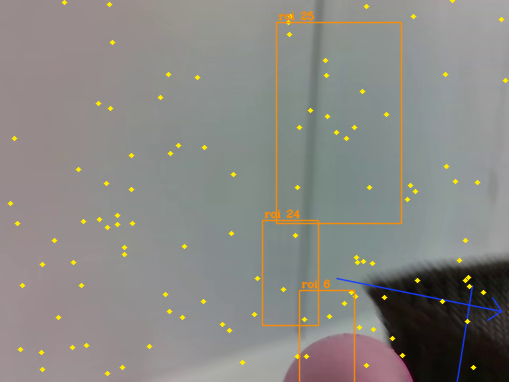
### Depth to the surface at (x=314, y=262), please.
about 57.4 cm

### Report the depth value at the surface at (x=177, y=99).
about 43.3 cm

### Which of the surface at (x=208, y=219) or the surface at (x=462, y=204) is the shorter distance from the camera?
the surface at (x=208, y=219)

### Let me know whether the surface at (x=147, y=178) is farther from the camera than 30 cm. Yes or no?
yes

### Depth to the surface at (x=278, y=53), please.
about 48.6 cm

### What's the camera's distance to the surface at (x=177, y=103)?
about 43.3 cm

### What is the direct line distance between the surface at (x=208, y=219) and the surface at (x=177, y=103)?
about 11.7 cm

